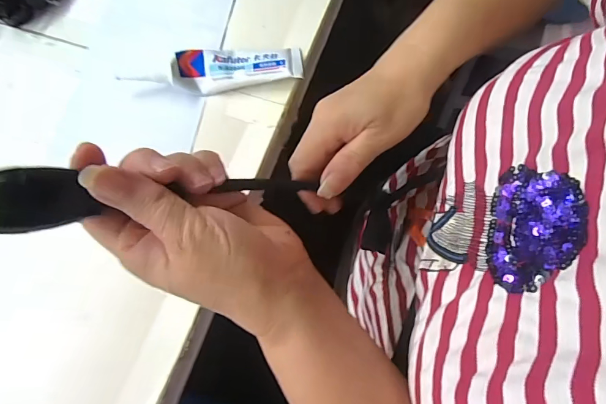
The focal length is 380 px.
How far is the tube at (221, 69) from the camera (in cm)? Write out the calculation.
Opposite edges: (115, 76), (302, 75)
Physical size: about 16.0 cm
Size in pixels = sqrt((302 - 115)^2 + (76 - 75)^2) = 187 px
Depth = focal length * physical size / size in pixels = 380 * 16.0 / 187 = 32.5 cm
